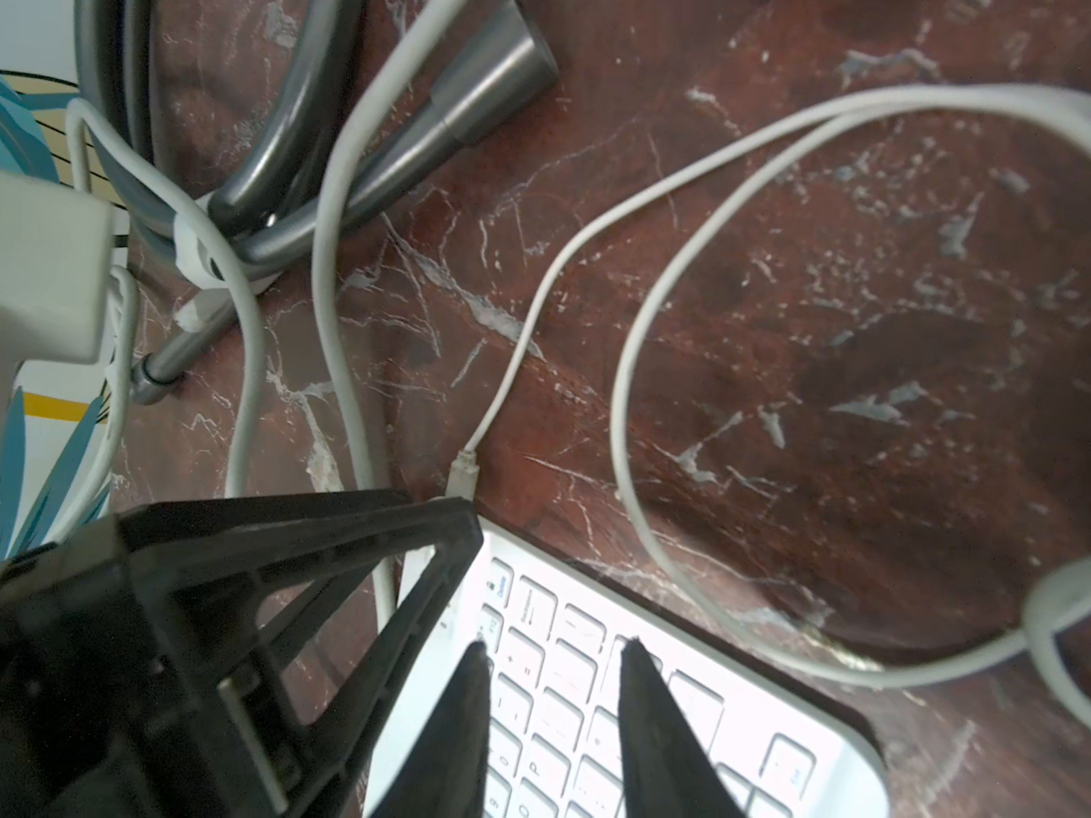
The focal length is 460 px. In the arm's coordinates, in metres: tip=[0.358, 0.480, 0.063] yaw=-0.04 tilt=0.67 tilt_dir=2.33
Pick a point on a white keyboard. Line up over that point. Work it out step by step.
White keyboard: at (796, 765)
Spot straight below the gripper: (628, 587)
Error right in the image ≈ 0.043 m
Error up in the image ≈ -0.030 m
Image right, in the arm's axes = (cos(yaw), sin(yaw)) = (cos(-0.04), sin(-0.04)) = (0.999, -0.040)
Image up, in the arm's axes = (-sin(yaw), cos(yaw)) = (0.040, 0.999)
Move = error right · image right + error up · image up = 0.043 · (0.999, -0.040) + (-0.030) · (0.040, 0.999) = (0.042, -0.032) m
Target = tip + move = (0.358, 0.480) + (0.042, -0.032) = (0.400, 0.448) m
Distance to move = √(0.042² + (-0.032)²) = 0.053 m
Lined up before moving (within 0.02 m)? 0.053 ≥ 0.02, so no
